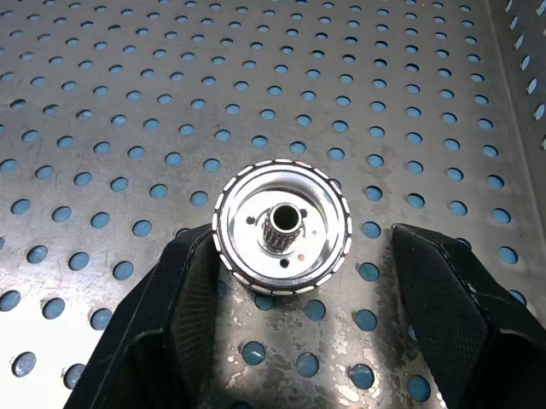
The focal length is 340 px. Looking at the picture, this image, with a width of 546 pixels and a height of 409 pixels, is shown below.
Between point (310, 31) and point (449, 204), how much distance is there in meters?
0.11

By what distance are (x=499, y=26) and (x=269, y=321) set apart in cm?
18.4

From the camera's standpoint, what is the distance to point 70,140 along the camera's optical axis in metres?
0.13

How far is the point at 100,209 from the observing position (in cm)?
11.3

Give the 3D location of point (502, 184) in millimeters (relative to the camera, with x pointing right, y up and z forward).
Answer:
(84, 8, 122)

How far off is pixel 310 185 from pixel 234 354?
5.1 cm

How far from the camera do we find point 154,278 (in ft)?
0.24

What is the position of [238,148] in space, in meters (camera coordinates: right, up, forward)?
(-0.012, 0.022, 0.127)

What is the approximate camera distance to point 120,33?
0.16 metres

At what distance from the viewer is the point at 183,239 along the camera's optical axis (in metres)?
0.09

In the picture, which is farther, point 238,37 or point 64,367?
point 238,37

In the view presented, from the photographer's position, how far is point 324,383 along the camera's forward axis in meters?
0.09

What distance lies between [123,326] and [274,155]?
0.08 meters

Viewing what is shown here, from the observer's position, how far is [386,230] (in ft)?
0.36

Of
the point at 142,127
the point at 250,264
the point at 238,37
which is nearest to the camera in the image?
the point at 250,264

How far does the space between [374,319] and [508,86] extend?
12.3 cm

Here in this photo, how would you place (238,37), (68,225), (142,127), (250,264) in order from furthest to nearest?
(238,37) → (142,127) → (68,225) → (250,264)

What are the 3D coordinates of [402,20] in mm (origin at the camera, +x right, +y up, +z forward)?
(67, 96, 172)

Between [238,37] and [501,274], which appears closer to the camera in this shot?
[501,274]

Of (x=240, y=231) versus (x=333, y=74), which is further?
(x=333, y=74)

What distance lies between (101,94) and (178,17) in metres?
0.06

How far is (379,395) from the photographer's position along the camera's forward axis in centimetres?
8.8

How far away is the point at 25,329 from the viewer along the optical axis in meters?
0.10
